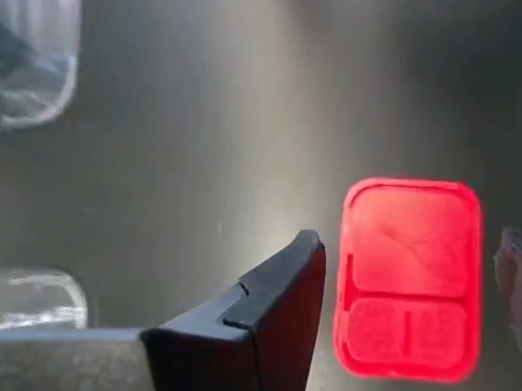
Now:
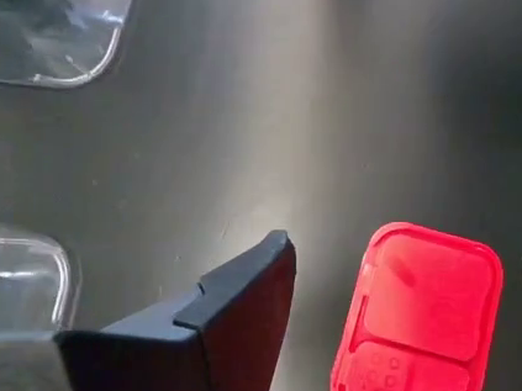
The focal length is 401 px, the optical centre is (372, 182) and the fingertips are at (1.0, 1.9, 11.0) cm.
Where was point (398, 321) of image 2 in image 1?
[386, 272]
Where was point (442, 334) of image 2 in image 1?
[431, 277]
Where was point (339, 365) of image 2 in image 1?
[338, 325]
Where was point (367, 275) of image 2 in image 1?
[348, 235]
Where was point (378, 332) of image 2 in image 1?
[368, 287]
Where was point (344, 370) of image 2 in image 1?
[344, 329]
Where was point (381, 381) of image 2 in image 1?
[380, 333]
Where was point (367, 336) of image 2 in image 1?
[358, 292]
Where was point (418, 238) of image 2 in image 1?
[392, 190]
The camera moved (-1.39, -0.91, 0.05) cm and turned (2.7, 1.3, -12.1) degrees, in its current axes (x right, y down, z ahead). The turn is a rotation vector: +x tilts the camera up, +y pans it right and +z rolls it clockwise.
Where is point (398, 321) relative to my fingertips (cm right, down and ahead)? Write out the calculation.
Same point in image 1: (386, 272)
Lens distortion: small
Corrected for the turn = (386, 272) rotated by (-2.7, -1.3, 12.1) degrees = (356, 292)
Parallax in x = 356 − 398 = -42 px
Pixels from centre = 356 − 372 = -16 px
Depth = (focal length × move right − pixels from centre × move ahead) / parallax = (401 × (-1.39) − (-16) × 0.05) / (-42) = (-557.39 − (-0.8)) / (-42) = -556.59 / (-42) = 13.3 cm
Right of the camera = (x − centre x) × depth / focal length = (398 − 372) × 13.3 / 401 = 0.9 cm
Down from the camera = (y − centre y) × depth / focal length = (321 − 182) × 13.3 / 401 = 4.6 cm
Offset = (right, down, depth) − fingertips = (0.9, 4.6, 13.3) − (1.0, 1.9, 11.0) = (-0.1, 2.7, 2.3) cm
Would closing now pinch that exact spot? no
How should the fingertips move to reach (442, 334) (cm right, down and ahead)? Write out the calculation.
Same point in image 1: (431, 277)
Lens distortion: small
Corrected for the turn = (431, 277) rotated by (-2.7, -1.3, 12.1) degrees = (399, 306)
Parallax in x = 399 − 442 = -43 px
Pixels from centre = 399 − 372 = 27 px
Depth = (focal length × move right − pixels from centre × move ahead) / parallax = (401 × (-1.39) − 27 × 0.05) / (-43) = (-557.39 − 1.35) / (-43) = -558.74 / (-43) = 13.0 cm
Right of the camera = (x − centre x) × depth / focal length = (442 − 372) × 13.0 / 401 = 2.3 cm
Down from the camera = (y − centre y) × depth / focal length = (334 − 182) × 13.0 / 401 = 4.9 cm
Offset = (right, down, depth) − fingertips = (2.3, 4.9, 13.0) − (1.0, 1.9, 11.0) = (1.3, 3.0, 2.0) cm
Would closing now pinch that exact spot? no
